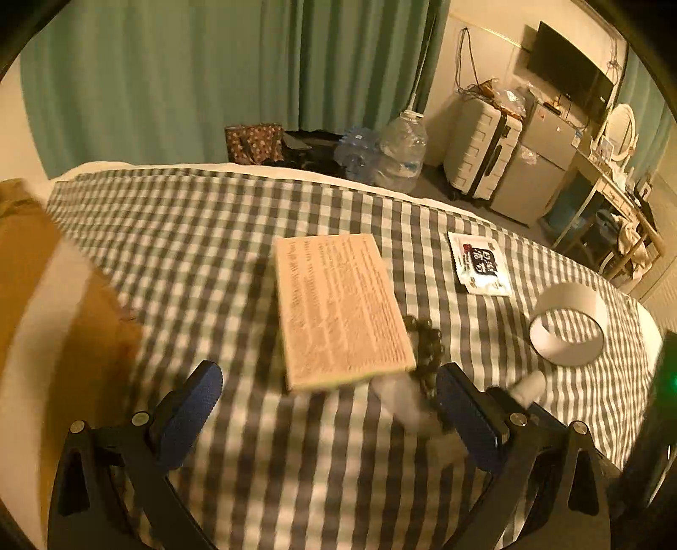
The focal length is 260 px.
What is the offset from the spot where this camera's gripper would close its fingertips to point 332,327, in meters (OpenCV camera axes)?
(0.002, -0.013, 0.009)

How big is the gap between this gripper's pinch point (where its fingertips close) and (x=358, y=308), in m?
0.033

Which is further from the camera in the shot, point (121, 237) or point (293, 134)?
point (293, 134)

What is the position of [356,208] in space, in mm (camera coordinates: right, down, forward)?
(24, -68, 218)

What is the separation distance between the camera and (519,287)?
0.205 m

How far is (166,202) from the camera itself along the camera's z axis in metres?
0.211

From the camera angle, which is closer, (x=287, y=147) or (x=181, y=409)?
(x=181, y=409)

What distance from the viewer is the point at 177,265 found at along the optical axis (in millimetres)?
184

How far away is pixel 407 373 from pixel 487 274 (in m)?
0.121

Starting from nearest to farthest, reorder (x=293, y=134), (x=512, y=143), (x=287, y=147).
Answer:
(x=512, y=143) < (x=287, y=147) < (x=293, y=134)

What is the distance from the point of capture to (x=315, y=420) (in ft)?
0.455

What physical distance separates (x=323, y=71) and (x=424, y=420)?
1779 mm

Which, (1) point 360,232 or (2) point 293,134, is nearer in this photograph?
(1) point 360,232

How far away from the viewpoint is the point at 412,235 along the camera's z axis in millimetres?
213

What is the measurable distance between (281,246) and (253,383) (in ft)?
0.291

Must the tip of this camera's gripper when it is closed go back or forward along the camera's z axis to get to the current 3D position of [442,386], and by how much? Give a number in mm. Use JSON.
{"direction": "back", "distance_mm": 38}

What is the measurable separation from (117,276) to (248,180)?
152 mm

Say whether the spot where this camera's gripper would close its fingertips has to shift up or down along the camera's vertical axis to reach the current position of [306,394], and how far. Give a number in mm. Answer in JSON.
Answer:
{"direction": "down", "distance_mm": 29}

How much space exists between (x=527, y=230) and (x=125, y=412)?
6.112ft

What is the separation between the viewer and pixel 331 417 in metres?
0.141

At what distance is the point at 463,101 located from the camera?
1.051 meters

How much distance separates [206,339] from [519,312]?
25.8cm

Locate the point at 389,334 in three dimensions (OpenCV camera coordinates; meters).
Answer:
(0.034, 0.026, 0.141)

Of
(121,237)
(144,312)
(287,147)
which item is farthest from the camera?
(287,147)

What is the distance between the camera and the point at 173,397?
0.236 feet

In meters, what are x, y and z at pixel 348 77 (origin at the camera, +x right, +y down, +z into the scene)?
(0.119, -1.295, 1.213)

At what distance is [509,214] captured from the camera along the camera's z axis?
1.246 meters
